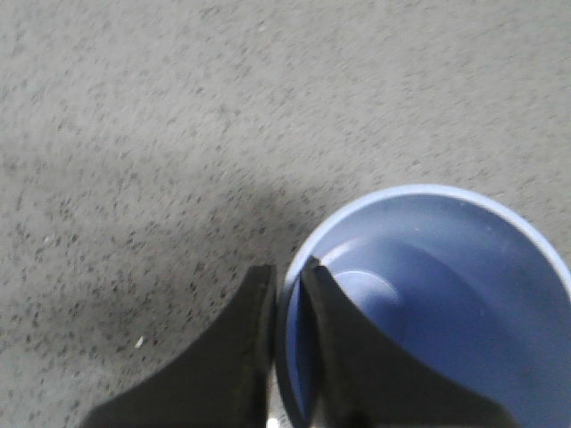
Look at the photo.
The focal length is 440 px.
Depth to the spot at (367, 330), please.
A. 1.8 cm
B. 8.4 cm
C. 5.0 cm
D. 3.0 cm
B

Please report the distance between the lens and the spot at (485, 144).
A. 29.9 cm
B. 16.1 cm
A

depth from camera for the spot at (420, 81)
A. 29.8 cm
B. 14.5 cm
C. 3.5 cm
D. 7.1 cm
A

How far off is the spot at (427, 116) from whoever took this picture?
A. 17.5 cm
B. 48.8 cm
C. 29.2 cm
C

